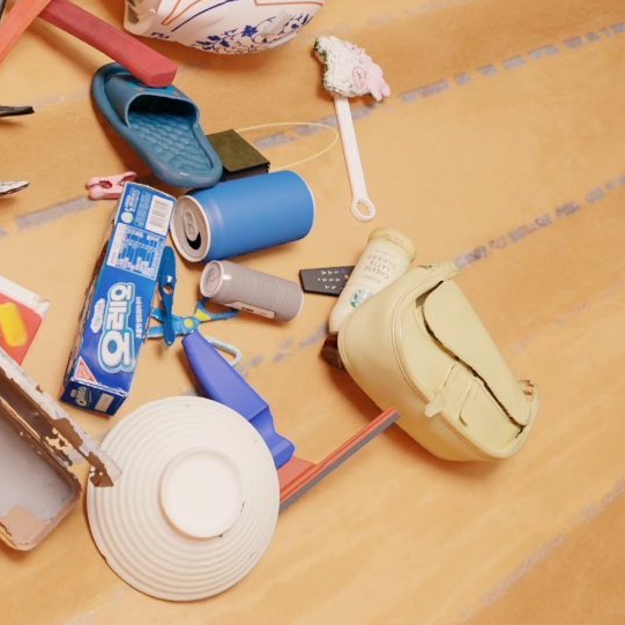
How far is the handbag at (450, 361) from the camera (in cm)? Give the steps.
Opposite edges: (391, 282), (508, 457)
Physical span ~ 22.0 cm
Span in the image = sqrt((508 - 391)**2 + (457 - 282)**2) = 211 px
Focal length ~ 1060 px
Depth = focal length * physical span / span in the image = 1060 * 22.0 / 211 = 110.5 cm
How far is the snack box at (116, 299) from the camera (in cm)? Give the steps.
Opposite edges: (147, 185), (88, 409)
Physical span ~ 22.1 cm
Span in the image = sqrt((147 - 88)**2 + (409 - 185)**2) = 232 px
Depth = focal length * physical span / span in the image = 1060 * 22.1 / 232 = 101.0 cm
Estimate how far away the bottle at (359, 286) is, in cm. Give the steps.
Opposite edges: (400, 231), (329, 364)
Physical span ~ 16.4 cm
Span in the image = sqrt((400 - 329)**2 + (364 - 231)**2) = 151 px
Depth = focal length * physical span / span in the image = 1060 * 16.4 / 151 = 115.1 cm
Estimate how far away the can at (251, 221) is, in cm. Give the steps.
Opposite edges: (170, 232), (313, 197)
Physical span ~ 15.5 cm
Span in the image = sqrt((313 - 170)**2 + (232 - 197)**2) = 147 px
Depth = focal length * physical span / span in the image = 1060 * 15.5 / 147 = 111.8 cm
